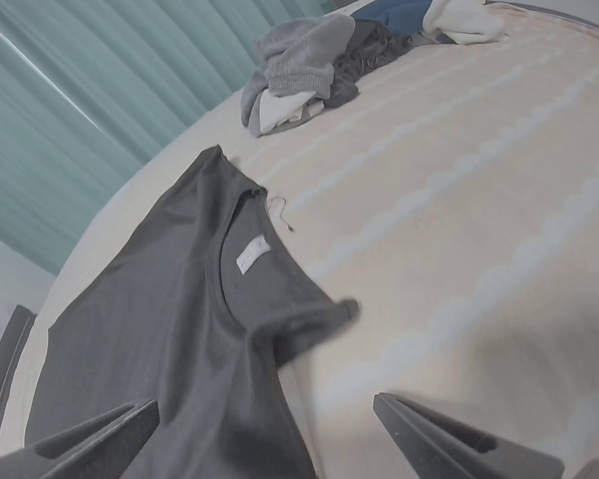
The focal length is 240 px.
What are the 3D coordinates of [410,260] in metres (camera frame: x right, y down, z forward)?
(0.064, 0.010, 0.133)

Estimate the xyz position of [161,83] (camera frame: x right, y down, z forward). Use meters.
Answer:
(-0.763, -0.966, 1.157)

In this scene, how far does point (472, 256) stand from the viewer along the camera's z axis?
11.6cm

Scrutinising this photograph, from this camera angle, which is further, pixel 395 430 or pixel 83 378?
pixel 83 378

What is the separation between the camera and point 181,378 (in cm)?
13.5

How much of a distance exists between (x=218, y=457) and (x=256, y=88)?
486 mm

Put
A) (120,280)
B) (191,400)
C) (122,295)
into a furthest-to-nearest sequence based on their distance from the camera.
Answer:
1. (120,280)
2. (122,295)
3. (191,400)

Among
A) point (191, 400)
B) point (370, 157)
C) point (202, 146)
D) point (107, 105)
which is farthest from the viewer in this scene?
point (107, 105)

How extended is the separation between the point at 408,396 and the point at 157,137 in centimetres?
173.7

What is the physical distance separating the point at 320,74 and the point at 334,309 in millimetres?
300

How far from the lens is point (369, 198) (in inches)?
7.05

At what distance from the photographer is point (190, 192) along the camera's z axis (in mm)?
316

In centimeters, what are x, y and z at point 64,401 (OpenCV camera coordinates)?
(-31.2, 20.8, 17.3)

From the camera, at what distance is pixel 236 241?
0.697 ft

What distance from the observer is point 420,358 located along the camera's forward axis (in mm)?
97

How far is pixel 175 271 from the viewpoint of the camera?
229 mm

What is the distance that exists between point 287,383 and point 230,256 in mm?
123

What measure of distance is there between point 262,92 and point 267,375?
42.7 cm

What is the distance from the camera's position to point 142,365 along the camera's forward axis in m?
0.161

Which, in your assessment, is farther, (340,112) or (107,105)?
(107,105)

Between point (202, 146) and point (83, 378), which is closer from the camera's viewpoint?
point (83, 378)

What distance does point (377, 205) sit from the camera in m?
0.172

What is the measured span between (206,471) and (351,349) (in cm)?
10.9
